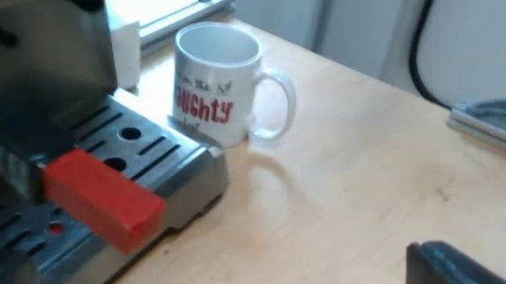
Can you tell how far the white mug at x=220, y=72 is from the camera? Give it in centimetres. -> approx. 49.5 centimetres
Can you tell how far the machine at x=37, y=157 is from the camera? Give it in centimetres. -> approx. 22.0 centimetres
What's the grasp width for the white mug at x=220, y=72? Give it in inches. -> approx. 4.3 inches
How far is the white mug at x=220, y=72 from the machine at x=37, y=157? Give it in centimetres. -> approx. 29.5 centimetres
